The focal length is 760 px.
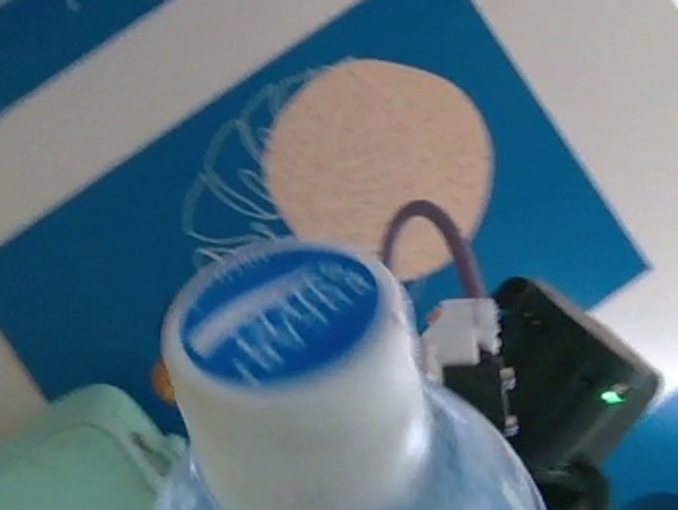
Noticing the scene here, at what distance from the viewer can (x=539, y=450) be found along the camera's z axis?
0.903 ft

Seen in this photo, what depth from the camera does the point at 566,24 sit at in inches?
32.20

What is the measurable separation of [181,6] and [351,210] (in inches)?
11.04

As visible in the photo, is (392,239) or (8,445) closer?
(8,445)

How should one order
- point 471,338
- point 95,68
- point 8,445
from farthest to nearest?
point 95,68
point 8,445
point 471,338

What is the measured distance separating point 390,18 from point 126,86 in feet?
0.946

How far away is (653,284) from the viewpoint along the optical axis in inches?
32.76

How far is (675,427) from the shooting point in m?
0.837

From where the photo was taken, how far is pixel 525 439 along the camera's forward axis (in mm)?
276

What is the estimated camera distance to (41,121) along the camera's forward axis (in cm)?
78.4

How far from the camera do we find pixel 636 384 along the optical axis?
0.282 metres

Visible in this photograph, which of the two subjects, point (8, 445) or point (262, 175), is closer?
point (8, 445)

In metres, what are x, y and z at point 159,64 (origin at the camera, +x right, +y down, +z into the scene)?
(-0.190, -0.201, 0.790)

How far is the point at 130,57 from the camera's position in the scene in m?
0.787

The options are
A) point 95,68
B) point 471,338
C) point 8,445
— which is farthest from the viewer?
point 95,68

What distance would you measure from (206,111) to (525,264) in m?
0.377

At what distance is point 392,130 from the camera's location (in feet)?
2.661

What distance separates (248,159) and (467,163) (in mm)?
233

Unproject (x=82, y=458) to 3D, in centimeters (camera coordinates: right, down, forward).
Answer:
(-21.4, 16.9, 62.9)

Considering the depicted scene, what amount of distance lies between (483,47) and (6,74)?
1.661 feet

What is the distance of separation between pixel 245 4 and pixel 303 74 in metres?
0.096

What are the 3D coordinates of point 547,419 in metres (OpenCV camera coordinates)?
(0.073, 0.058, 0.276)
